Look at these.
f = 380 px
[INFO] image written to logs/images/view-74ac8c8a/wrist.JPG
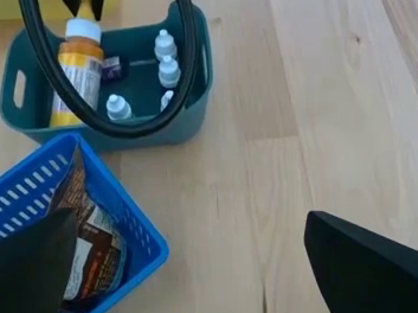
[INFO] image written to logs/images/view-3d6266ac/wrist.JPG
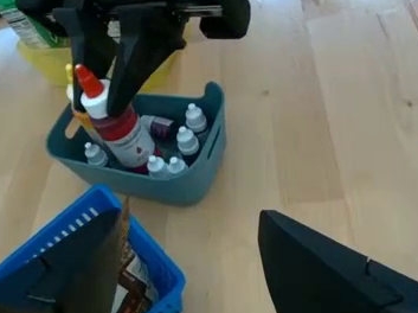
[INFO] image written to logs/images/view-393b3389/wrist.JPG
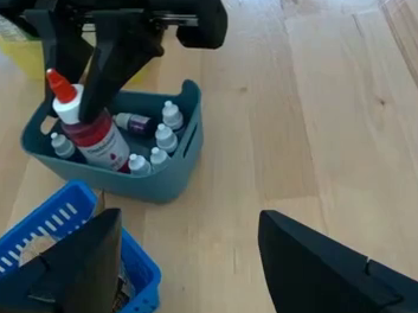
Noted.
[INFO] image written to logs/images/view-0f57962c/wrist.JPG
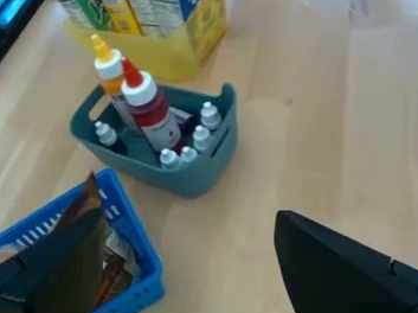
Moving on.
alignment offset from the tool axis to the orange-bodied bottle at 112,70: left: 50 mm and up: 11 mm
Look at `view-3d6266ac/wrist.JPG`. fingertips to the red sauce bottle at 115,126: 193 mm
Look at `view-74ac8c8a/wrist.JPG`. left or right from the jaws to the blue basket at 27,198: left
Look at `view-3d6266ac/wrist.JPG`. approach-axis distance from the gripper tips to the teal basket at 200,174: 185 mm
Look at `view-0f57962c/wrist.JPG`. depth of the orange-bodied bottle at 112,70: 356 mm
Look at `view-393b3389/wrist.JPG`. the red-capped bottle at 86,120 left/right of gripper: left
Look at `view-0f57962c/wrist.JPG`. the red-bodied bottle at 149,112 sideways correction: left: 15 mm
